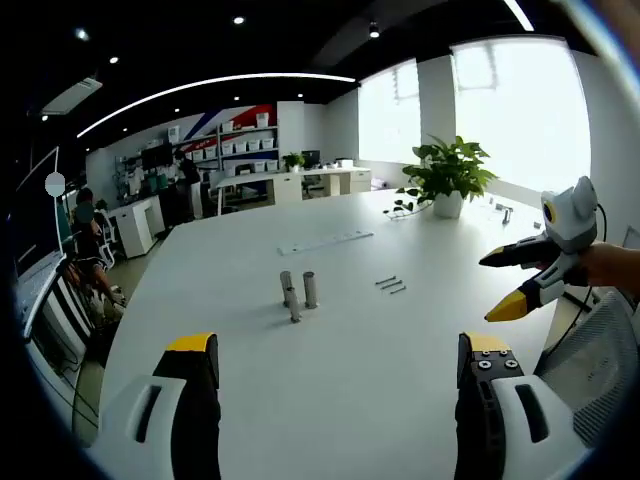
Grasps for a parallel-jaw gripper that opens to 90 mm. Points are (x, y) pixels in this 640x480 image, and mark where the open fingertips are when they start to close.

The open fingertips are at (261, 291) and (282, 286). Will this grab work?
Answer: No

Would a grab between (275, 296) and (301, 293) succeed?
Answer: Yes

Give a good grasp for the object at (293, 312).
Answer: [[278, 297], [299, 294]]

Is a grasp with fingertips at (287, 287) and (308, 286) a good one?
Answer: No

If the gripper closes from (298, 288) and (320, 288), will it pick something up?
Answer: Yes

